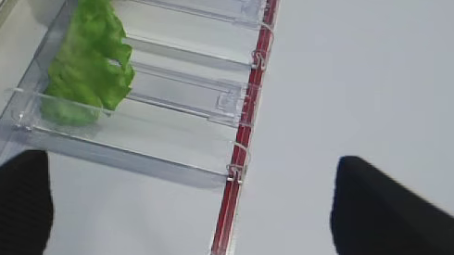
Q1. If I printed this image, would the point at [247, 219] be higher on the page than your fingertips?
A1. No.

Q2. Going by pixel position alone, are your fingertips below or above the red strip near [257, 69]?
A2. Below.

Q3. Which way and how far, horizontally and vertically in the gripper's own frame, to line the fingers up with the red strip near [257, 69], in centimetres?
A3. 5.2 cm right and 6.5 cm down.

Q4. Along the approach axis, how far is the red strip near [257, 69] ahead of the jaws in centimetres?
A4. 26.2 cm.

